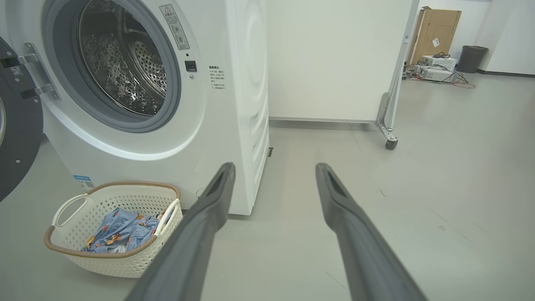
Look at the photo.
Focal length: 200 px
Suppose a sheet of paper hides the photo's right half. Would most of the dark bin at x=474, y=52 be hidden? yes
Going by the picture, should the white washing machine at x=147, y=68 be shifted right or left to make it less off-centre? right
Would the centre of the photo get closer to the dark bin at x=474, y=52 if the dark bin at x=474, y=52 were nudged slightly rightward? no
